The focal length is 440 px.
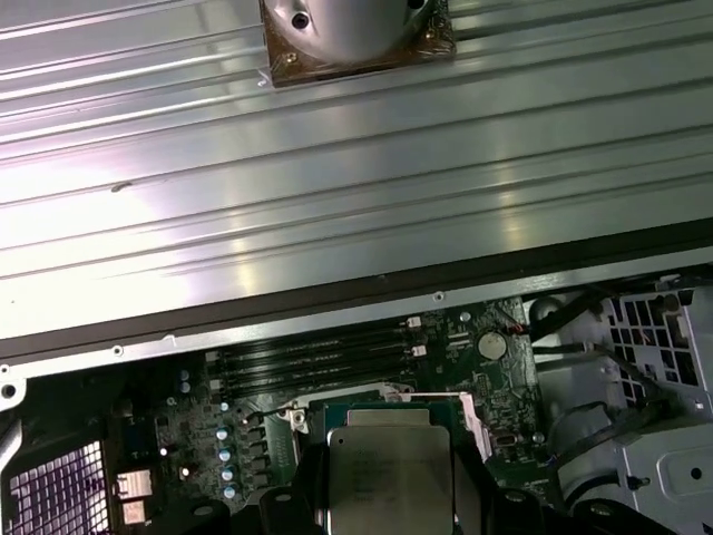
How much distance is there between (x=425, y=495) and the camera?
14.8 centimetres

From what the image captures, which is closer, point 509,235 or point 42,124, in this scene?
point 509,235

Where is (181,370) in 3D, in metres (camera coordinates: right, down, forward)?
(-0.130, 0.072, 0.330)

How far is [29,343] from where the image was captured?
186 millimetres

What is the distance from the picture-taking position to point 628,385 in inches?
12.47

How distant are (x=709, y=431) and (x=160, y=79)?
47.5 centimetres

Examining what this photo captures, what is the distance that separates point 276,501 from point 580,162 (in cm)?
36.5

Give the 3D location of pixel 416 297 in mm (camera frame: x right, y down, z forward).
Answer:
(25, 9, 182)

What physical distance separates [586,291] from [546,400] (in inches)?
3.50

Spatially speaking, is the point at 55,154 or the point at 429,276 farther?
the point at 55,154

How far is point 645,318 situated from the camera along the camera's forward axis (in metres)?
0.285

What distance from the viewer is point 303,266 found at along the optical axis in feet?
1.229

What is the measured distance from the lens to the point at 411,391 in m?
0.324

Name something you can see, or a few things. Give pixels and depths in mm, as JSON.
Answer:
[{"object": "cpu", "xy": [389, 480], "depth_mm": 148}]

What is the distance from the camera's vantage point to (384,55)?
0.368m

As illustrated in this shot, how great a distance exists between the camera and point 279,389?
1.073 feet

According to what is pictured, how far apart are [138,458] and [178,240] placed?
175mm

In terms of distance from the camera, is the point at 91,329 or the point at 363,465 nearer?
the point at 363,465
